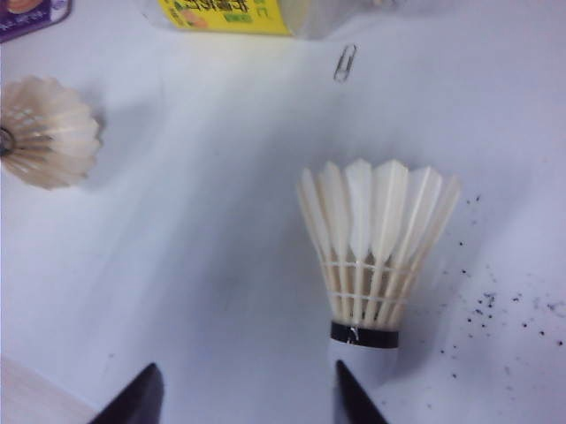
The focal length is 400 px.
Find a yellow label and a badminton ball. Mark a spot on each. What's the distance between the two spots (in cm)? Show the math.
Yellow label: pixel (213, 15), depth: about 25.3 cm
Badminton ball: pixel (49, 145), depth: about 24.6 cm
Offset in the image plane: about 12.8 cm
Depth offset = 25.3 - 24.6 = 0.7 cm
Total distance = sqrt(offset in the image plane^2 + depth offset^2) = sqrt(12.8^2 + 0.7^2) = 12.8 cm
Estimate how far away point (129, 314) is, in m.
0.207
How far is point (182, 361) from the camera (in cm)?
19.0
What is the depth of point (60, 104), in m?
0.245
